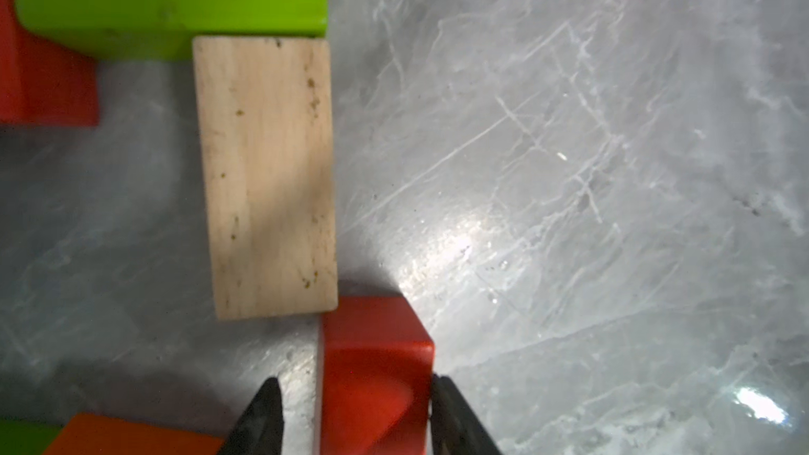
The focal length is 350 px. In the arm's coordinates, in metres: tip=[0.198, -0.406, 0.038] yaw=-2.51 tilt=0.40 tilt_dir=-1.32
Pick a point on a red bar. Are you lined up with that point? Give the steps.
Red bar: at (372, 402)
Going straight down, the gripper lands at: (367, 393)
Error right in the picture: about -0.001 m
Error up in the picture: about 0.004 m
Picture right, in the arm's axes = (cos(yaw), sin(yaw)) = (cos(-2.51), sin(-2.51)) = (-0.807, -0.590)
Picture up, in the arm's axes = (-sin(yaw), cos(yaw)) = (0.590, -0.807)
Move = error right * picture right + error up * picture up = -0.001 * (-0.807, -0.590) + 0.004 * (0.590, -0.807) = (0.003, -0.003) m
Goal = tip + move = (0.198, -0.406) + (0.003, -0.003) = (0.201, -0.409) m
Length of the move = sqrt(0.003^2 + (-0.003)^2) = 0.004 m
Lined up (within 0.02 m)? 0.004 < 0.02, so yes
